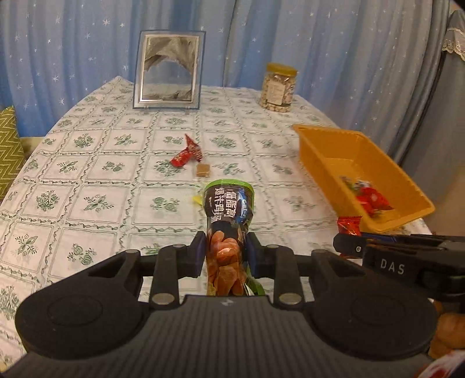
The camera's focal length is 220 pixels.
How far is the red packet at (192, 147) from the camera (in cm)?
37.8
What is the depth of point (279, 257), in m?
0.091
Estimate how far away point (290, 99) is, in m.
0.602
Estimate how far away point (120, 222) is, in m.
0.254
